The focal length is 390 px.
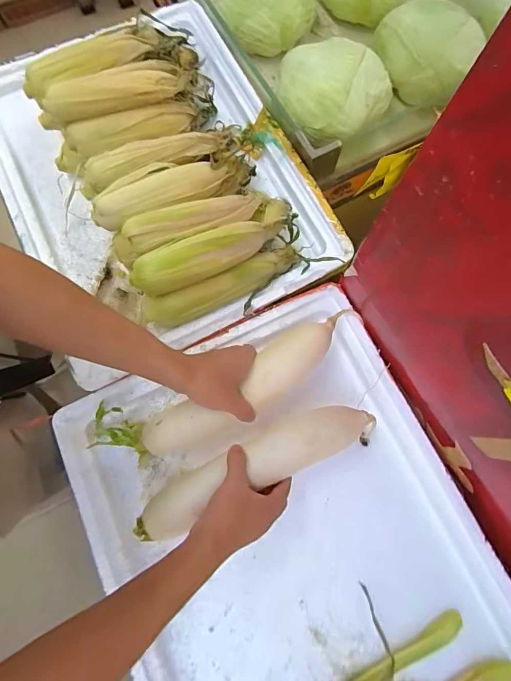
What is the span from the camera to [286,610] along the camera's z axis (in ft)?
1.785

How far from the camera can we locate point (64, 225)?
634 millimetres

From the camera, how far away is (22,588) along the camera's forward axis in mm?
1222

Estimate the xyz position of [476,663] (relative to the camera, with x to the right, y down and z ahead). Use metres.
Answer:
(0.267, 0.385, 0.515)

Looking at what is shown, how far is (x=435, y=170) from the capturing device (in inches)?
11.00

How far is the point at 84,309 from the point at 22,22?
76.79 inches

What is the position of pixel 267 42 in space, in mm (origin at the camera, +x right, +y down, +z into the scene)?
(22, -540, 652)

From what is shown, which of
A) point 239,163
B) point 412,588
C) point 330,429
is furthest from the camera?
point 239,163

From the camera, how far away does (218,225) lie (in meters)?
0.527

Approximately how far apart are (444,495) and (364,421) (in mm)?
150

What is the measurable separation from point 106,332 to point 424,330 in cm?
33.2

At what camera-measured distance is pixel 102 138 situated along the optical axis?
1.779 ft

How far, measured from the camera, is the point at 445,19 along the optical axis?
59.6 centimetres

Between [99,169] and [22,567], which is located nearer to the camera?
[99,169]

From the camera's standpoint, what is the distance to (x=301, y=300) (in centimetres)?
58.2

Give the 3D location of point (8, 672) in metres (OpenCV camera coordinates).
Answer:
(-0.189, 0.252, 0.337)

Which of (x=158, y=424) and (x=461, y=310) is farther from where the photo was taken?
(x=158, y=424)

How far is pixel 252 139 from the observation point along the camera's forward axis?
24.69 inches

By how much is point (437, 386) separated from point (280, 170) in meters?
0.402

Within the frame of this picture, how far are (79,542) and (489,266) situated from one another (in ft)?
4.569

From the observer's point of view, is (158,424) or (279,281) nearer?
(158,424)

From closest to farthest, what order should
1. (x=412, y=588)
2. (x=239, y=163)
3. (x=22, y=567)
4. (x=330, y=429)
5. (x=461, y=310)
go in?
(x=461, y=310) < (x=330, y=429) < (x=412, y=588) < (x=239, y=163) < (x=22, y=567)

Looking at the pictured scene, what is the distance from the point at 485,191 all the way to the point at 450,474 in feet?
1.324
